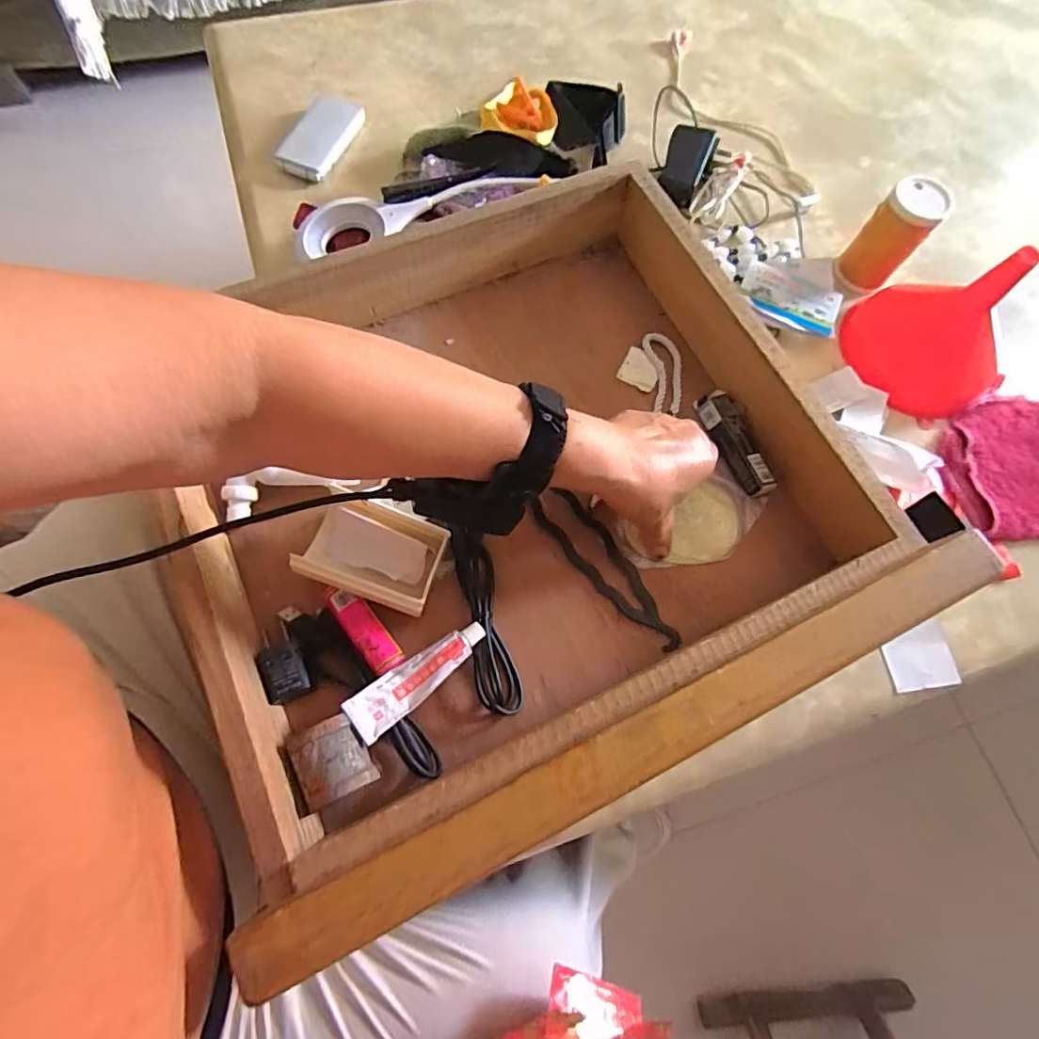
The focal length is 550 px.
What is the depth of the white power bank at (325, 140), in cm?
56.4
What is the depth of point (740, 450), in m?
0.436
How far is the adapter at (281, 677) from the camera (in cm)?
36.1
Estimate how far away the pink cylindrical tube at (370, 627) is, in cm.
37.7
